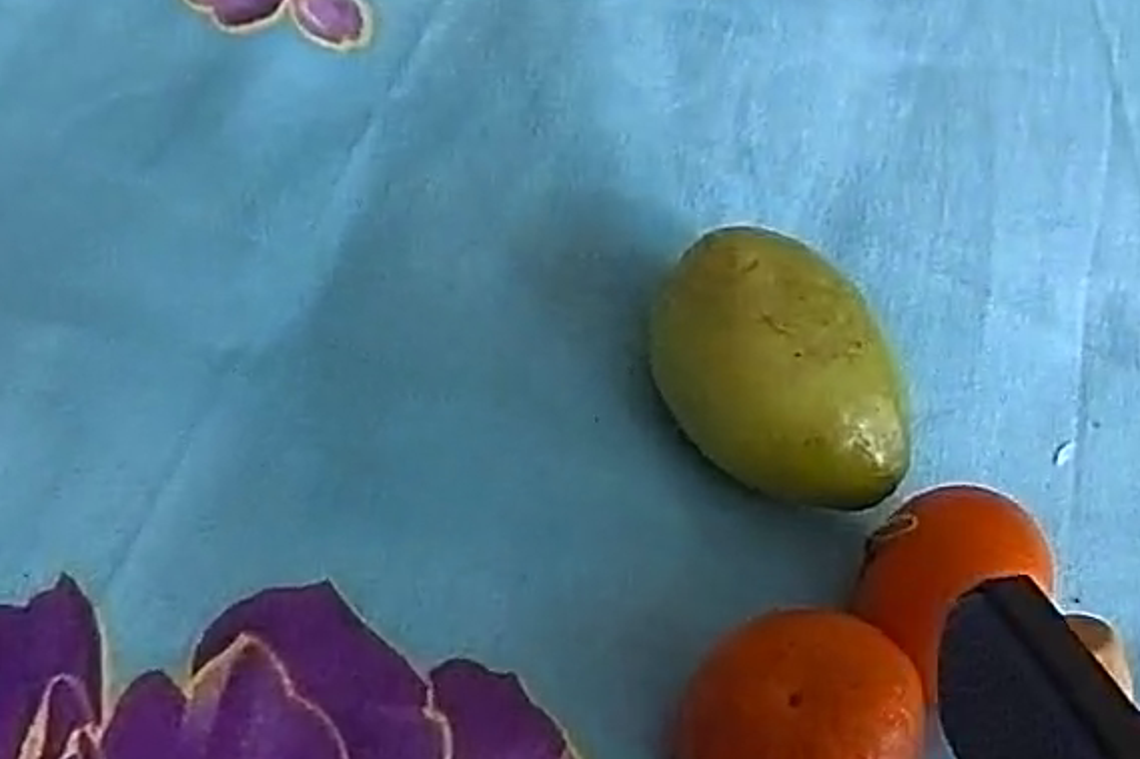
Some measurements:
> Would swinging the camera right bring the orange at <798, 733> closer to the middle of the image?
yes
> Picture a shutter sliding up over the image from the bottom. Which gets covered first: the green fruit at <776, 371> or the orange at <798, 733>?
the orange
